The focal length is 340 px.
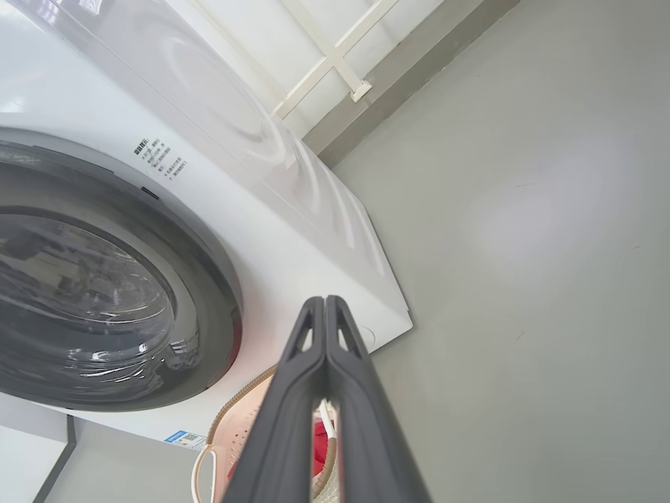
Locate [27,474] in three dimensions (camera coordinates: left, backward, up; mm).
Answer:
(1472, -1416, -1063)

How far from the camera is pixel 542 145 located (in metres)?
0.695

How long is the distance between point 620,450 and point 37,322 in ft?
2.654

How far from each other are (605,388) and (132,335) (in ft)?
2.227

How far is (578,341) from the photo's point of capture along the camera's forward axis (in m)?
0.451

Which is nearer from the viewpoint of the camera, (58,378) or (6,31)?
(6,31)

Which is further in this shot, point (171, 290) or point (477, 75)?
point (477, 75)

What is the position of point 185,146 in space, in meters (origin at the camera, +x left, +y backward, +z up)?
(0.160, -0.364, 0.112)

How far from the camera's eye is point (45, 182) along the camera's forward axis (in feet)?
1.064

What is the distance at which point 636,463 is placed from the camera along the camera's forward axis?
0.343m

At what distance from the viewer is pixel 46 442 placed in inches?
57.34

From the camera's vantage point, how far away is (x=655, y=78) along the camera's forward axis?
60.8cm

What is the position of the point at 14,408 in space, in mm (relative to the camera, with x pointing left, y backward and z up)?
(1565, -1475, -759)

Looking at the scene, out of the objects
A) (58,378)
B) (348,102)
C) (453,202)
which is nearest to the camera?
(58,378)

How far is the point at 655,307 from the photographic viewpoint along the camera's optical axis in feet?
1.375

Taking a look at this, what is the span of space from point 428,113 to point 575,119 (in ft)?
1.469

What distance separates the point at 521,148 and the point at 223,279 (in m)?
0.647

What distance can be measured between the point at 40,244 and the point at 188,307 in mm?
206

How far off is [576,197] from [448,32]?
0.769 meters

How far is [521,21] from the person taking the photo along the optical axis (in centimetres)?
100.1

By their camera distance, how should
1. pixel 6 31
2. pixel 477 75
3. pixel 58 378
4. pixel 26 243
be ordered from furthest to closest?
pixel 477 75
pixel 58 378
pixel 26 243
pixel 6 31

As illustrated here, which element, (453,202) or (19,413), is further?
(19,413)

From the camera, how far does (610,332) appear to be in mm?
435
